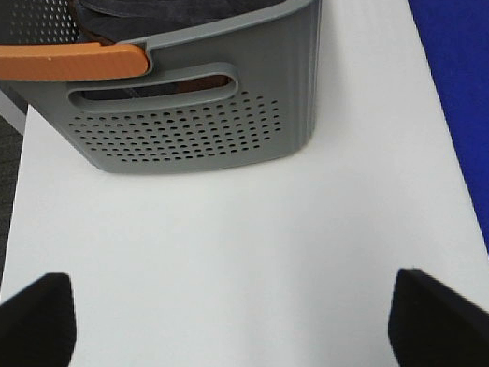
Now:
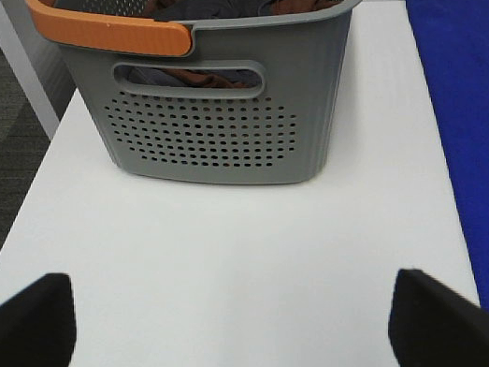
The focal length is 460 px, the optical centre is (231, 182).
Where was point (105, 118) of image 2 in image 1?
[72, 133]
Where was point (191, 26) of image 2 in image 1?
[144, 45]
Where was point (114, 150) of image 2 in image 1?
[90, 157]
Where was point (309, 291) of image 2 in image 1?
[317, 274]
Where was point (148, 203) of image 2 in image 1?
[139, 204]
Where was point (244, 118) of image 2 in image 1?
[222, 113]
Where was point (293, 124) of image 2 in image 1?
[275, 109]
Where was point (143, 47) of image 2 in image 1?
[95, 73]
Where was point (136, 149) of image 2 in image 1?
[114, 154]
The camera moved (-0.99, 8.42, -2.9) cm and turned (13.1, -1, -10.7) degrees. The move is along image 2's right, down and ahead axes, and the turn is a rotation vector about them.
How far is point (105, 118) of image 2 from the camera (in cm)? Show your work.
In image 1: (72, 133)
Lens distortion: small
Corrected for the turn = (72, 133) rotated by (-13.1, 1, 10.7) degrees = (84, 210)
Shift in y = 210 - 118 = 92 px
Pixels from centre = 210 - 182 = 28 px
Depth = (focal length × move down - pixels from centre × move ahead) / shift = (460 × 8.42 - 28 × (-2.9)) / 92 = (3873.2 - (-81.2)) / 92 = 3954.4 / 92 = 43.0 cm
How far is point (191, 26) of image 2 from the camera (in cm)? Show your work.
In image 1: (144, 45)
Lens distortion: small
Corrected for the turn = (144, 45) rotated by (-13.1, 1, 10.7) degrees = (172, 141)
Shift in y = 141 - 26 = 115 px
Pixels from centre = 141 - 182 = -41 px
Depth = (focal length × move down - pixels from centre × move ahead) / shift = (460 × 8.42 - (-41) × (-2.9)) / 115 = (3873.2 - 118.9) / 115 = 3754.3 / 115 = 32.6 cm
